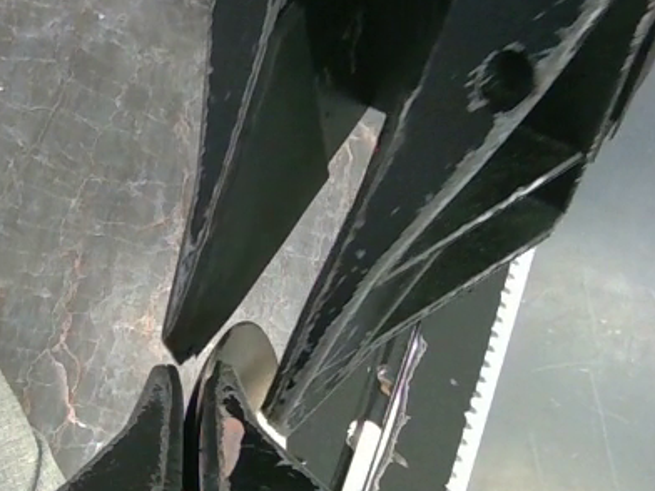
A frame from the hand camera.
> How far into the scene is the point at (132, 268), counting from the camera (m)? Answer in JSON.
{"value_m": 0.400}
> What depth does the camera see the point at (455, 211) at (m)? Answer in JSON.
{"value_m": 0.145}
> Looking at this photo, is the point at (642, 481) or the point at (131, 328) farther from where the picture was taken? Answer in JSON.
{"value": "point at (642, 481)"}
> How far off is the point at (206, 456) from whoever took this picture (m)? Answer in JSON.
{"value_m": 0.093}
> Estimate how far from the lens the point at (17, 248) is. Report lengths in m. Answer in JSON.
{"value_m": 0.372}
> Less than 0.7 m between the lens and the point at (52, 483)? Answer in JSON.
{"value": true}
